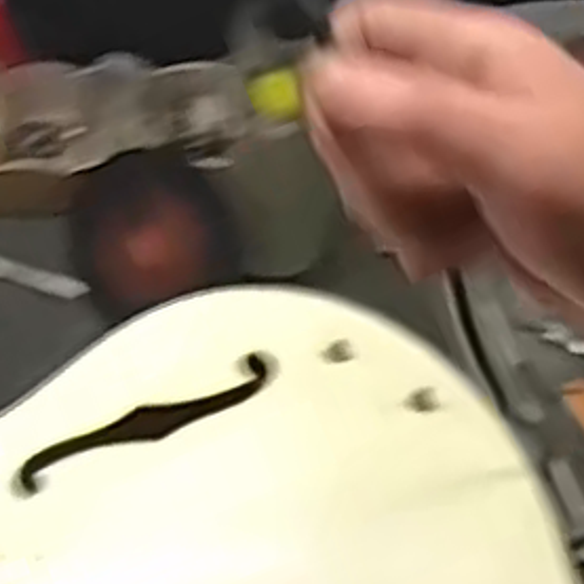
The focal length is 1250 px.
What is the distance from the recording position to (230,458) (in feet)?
2.251

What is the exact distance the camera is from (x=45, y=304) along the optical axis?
0.869m

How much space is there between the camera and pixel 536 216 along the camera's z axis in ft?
1.157

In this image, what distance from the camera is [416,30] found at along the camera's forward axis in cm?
37.4

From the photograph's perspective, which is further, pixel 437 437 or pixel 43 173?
pixel 43 173

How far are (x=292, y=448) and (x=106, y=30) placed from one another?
32.7 cm

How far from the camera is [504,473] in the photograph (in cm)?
69.1

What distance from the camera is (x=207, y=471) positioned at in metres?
0.681

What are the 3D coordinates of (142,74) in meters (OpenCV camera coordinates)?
(-0.103, -0.149, 0.851)

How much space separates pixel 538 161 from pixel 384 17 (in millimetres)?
67

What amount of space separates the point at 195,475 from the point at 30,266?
0.246 meters

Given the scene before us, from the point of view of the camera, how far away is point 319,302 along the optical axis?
29.27 inches

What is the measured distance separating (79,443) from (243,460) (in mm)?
91

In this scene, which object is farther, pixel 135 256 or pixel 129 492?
pixel 135 256

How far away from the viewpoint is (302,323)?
0.736m

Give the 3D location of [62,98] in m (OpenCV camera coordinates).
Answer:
(-0.163, -0.138, 0.883)

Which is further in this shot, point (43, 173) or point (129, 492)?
point (43, 173)

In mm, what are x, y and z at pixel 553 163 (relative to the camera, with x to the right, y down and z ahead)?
(73, -36, 348)

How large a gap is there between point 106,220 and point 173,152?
73 mm

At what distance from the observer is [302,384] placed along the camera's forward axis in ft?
2.336

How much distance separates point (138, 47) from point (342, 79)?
526 millimetres
